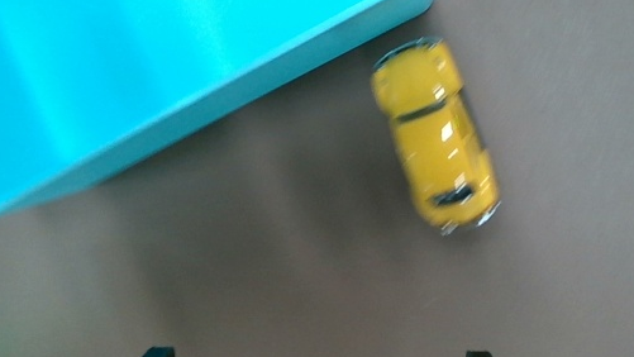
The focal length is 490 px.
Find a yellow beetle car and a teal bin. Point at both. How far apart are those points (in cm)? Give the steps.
Yellow beetle car: at (418, 84), depth ≈ 25.1 cm
Teal bin: at (128, 1), depth ≈ 32.4 cm
Gap in the image plane ≈ 19.5 cm
Depth gap = 32.4 - 25.1 = 7.3 cm
Distance = √(gap in the image plane² + depth gap²) = √(19.5² + 7.3²) = 20.8 cm
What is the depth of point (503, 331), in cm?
29.4
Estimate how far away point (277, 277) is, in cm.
32.8
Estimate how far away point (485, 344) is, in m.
0.30
